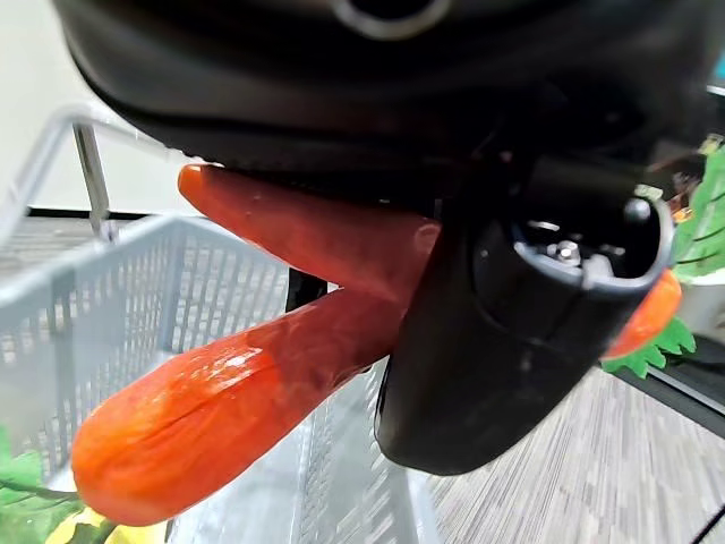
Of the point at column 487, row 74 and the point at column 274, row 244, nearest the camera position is the point at column 487, row 74.
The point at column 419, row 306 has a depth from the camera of 65 mm.
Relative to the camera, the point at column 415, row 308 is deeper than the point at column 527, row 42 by 24 mm.
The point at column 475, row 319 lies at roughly 56 mm from the camera.
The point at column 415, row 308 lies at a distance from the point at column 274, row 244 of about 40 mm.
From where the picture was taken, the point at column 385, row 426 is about 83 mm away.
